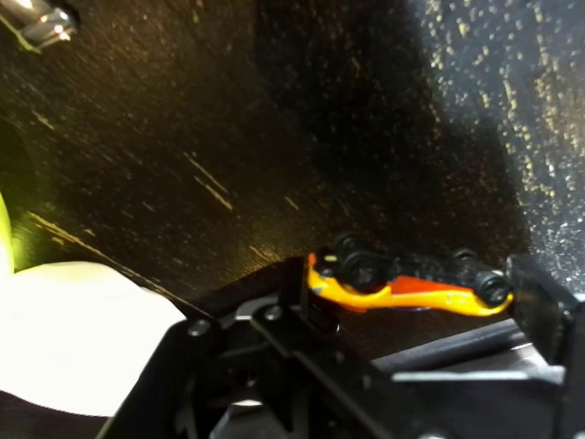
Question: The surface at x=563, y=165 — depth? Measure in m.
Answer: approximately 0.176 m

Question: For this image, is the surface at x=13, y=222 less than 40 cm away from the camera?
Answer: yes

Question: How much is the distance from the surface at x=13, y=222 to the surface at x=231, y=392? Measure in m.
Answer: approximately 0.136 m

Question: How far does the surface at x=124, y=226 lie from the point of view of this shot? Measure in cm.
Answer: approximately 20.1 cm

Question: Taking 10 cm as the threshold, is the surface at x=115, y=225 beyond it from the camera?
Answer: yes

